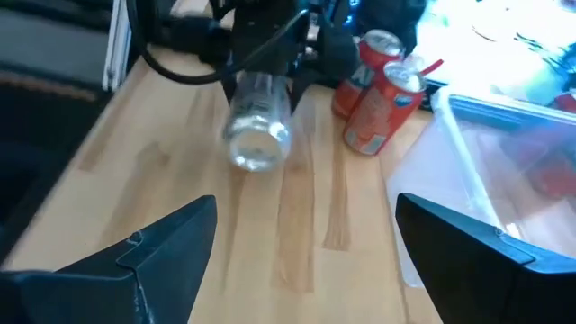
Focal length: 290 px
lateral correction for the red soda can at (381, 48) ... right
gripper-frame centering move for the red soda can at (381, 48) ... right: 0.109 metres, up: 0.059 metres
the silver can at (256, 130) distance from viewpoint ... 0.257 metres
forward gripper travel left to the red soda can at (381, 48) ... 0.301 metres
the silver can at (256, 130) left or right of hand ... left
